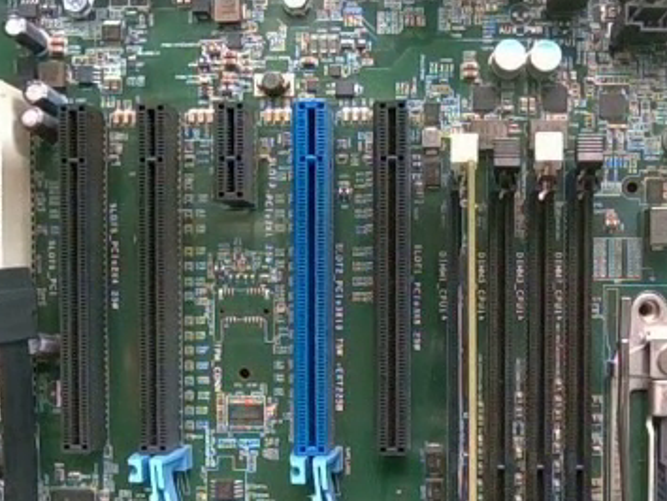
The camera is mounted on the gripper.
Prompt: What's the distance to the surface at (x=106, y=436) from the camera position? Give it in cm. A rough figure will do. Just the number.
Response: 20

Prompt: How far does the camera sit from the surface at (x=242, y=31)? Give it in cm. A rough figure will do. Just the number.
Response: 21

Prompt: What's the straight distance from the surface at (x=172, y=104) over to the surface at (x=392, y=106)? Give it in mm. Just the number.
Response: 60

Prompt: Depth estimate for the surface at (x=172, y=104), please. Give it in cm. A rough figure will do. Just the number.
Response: 21

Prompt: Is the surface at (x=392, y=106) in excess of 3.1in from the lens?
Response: Yep.

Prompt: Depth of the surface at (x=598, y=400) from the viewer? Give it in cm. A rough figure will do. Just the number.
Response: 19

